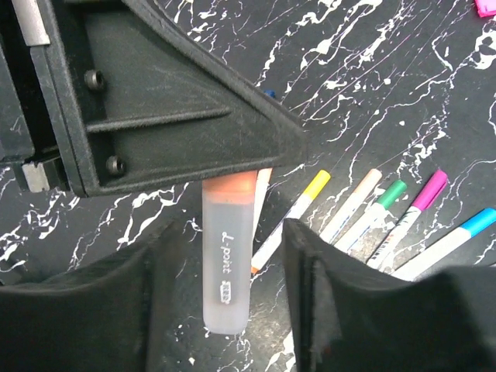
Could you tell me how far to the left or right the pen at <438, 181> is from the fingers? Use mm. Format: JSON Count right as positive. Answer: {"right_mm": 182}
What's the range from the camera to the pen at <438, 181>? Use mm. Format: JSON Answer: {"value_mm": 274}
